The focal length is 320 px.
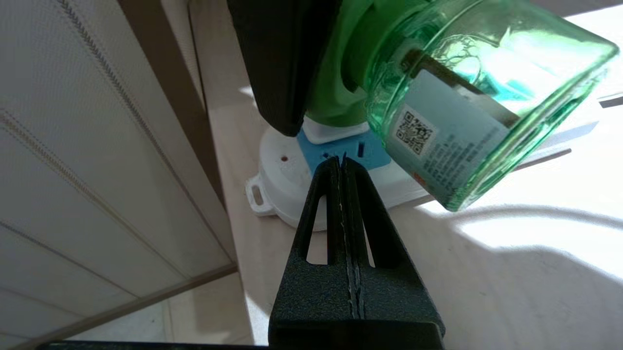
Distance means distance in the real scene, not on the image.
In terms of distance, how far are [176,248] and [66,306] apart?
0.876ft

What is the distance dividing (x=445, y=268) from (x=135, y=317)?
2.961ft

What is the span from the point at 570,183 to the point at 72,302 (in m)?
0.869

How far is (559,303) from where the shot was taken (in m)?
0.134

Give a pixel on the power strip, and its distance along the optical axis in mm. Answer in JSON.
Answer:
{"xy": [282, 165], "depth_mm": 155}

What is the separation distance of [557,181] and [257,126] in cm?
17.5

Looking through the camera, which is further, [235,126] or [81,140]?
[81,140]

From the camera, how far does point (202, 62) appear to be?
0.247 meters

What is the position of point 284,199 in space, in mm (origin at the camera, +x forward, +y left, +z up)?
(150, 13, -9)

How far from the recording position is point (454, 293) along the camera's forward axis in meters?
0.137

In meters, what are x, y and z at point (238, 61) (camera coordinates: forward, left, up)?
(0.250, 0.058, 0.093)

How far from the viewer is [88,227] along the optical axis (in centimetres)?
52.8

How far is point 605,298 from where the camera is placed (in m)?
0.134

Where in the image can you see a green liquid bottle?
(452,111)

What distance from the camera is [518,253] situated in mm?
146

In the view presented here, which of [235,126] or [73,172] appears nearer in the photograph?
[235,126]

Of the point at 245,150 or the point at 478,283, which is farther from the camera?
the point at 245,150

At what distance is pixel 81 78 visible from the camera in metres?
0.347

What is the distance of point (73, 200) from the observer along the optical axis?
18.61 inches
